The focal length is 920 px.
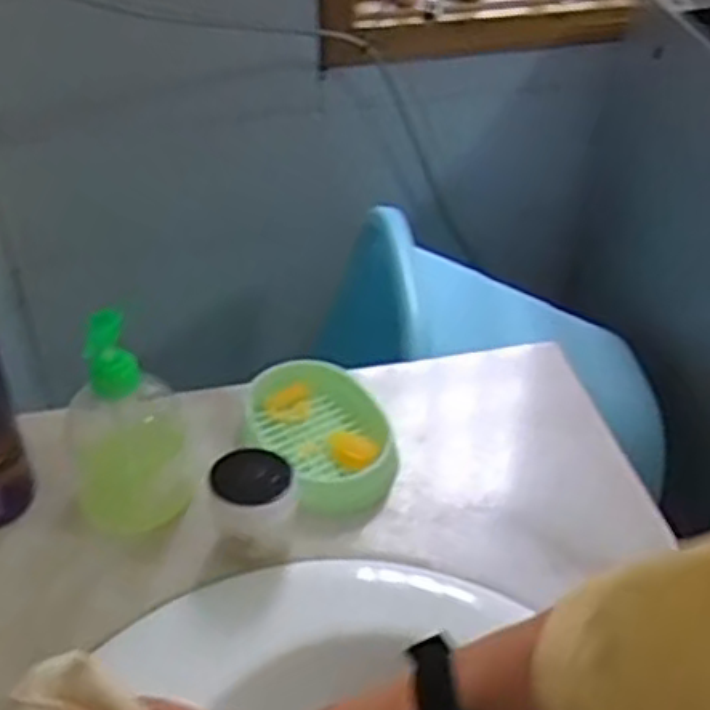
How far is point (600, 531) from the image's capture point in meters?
0.669

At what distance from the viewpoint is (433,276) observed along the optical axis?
1191 mm

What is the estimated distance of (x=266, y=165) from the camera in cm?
132.4

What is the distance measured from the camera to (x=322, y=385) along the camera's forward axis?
0.747 m

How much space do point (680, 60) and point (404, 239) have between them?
0.399 metres

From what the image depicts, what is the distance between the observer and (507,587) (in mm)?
626

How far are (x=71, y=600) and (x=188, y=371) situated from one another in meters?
0.886

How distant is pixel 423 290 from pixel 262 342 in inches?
15.91

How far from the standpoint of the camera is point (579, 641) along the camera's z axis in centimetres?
38.7

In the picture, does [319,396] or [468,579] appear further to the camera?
[319,396]

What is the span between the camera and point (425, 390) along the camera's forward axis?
758mm

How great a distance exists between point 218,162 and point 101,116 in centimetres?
17.8

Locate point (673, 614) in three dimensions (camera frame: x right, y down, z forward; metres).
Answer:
(0.116, 0.094, 0.352)

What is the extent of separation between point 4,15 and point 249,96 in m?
0.327

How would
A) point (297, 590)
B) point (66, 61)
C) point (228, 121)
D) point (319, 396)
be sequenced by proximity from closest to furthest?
1. point (297, 590)
2. point (319, 396)
3. point (66, 61)
4. point (228, 121)

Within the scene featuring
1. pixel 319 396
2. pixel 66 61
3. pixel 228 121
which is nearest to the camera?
pixel 319 396

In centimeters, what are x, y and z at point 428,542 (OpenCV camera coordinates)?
(5.0, 12.8, 64.6)

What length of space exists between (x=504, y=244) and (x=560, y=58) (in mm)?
311

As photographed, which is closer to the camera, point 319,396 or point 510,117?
point 319,396

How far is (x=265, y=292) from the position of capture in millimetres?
1469

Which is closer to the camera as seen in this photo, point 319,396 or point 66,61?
point 319,396

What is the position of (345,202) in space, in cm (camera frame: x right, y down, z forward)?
(-1.5, -23.1, 139.2)

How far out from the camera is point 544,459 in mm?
724
